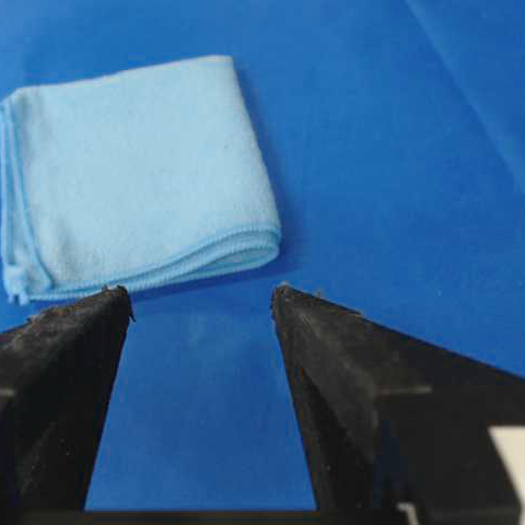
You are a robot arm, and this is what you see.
will need to grip the light blue towel near (x=136, y=188), how wide is it
No need to be exact.
Answer: Roughly 15 centimeters.
